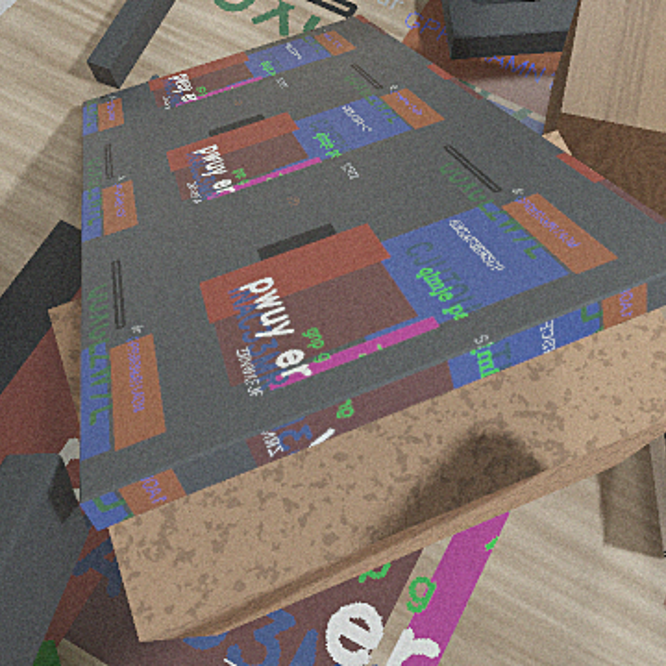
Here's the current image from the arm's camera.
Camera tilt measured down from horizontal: 69 degrees
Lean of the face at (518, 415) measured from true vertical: 90 degrees
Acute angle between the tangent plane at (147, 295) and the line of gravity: 55 degrees
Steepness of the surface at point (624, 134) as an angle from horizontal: 88 degrees
